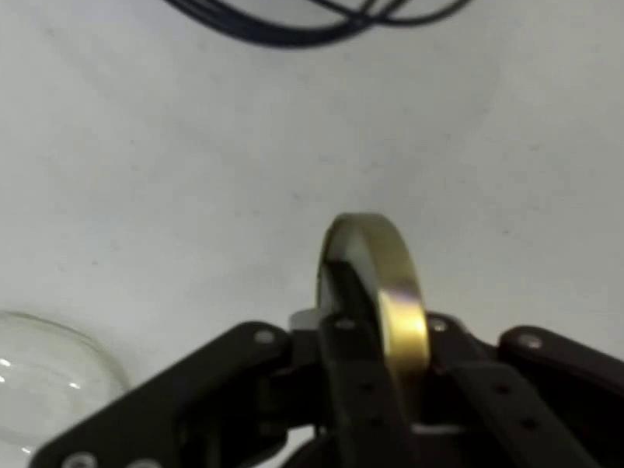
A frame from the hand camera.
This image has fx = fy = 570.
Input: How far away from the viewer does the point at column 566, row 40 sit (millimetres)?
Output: 149 millimetres or so.
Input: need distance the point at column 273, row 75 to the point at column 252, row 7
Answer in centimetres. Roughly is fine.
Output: Straight line: 2 centimetres.
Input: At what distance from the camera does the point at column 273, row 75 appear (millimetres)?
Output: The point at column 273, row 75 sits about 150 millimetres away.
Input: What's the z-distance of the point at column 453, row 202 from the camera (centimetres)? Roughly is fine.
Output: Somewhere near 18 centimetres.
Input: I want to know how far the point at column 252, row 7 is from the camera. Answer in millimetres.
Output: About 139 millimetres.
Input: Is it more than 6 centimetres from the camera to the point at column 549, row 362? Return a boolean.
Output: true
